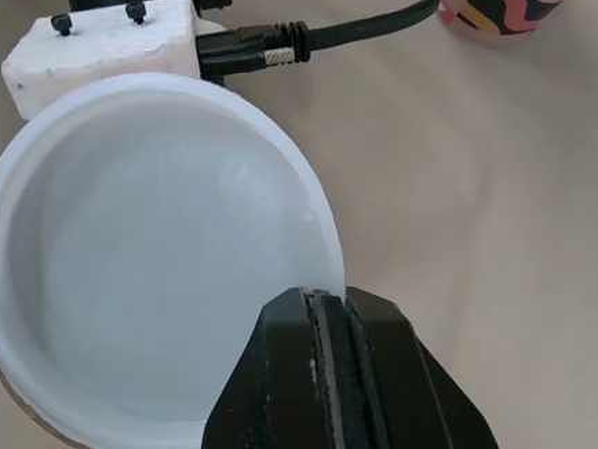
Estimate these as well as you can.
how far the point at (168,277) from the white lid seen at (146,266)
[centimetres] Number only.
0.5
Any idea how far the point at (39,35) is from the point at (229,387) (centimetres)? Number only.
13.0
Determine whether the white lid seen at (146,266) is positioned at a distance of less than 4.5 centimeters from the camera. True or false?
False.
Say the depth of the point at (408,386). [centimetres] Number only.
6.4
Of the point at (425,95) and the point at (168,277), is the latter farther from the camera? True or false?
False.
